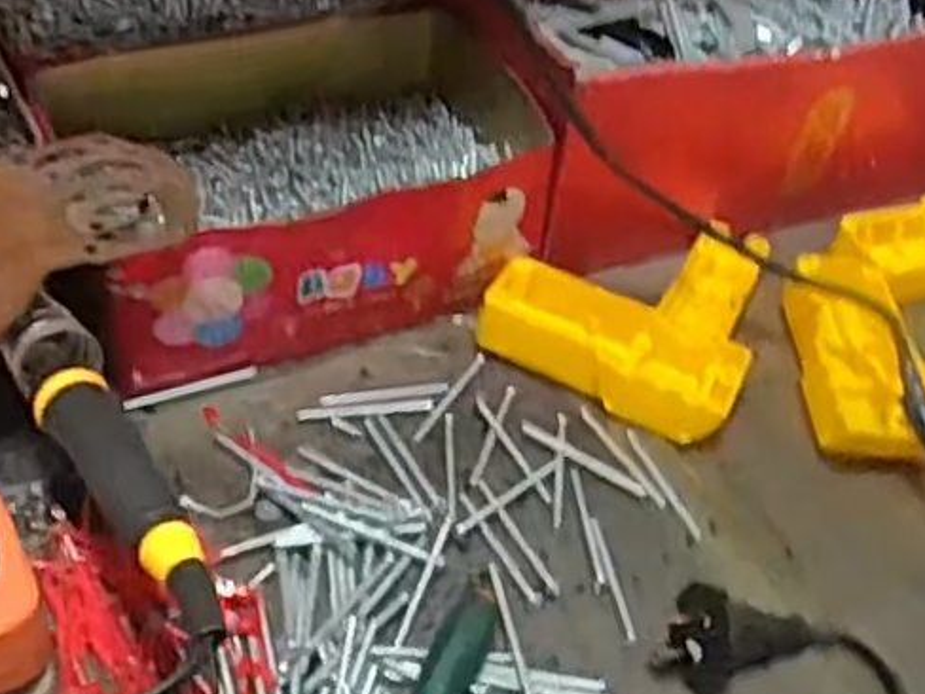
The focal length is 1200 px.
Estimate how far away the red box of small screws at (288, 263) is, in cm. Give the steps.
Opposite edges: (108, 274), (549, 179)
Actual span ≈ 21.2 cm
Span in pixels = √((549 - 108)² + (274 - 179)²) = 451 px
Depth = focal length × actual span / span in pixels = 1200 × 21.2 / 451 = 56.4 cm
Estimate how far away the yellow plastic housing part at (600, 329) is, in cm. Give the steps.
Opposite edges: (476, 343), (742, 343)
Actual span ≈ 12.6 cm
Span in pixels = 742 - 476 = 266 px
Depth = focal length × actual span / span in pixels = 1200 × 12.6 / 266 = 56.8 cm
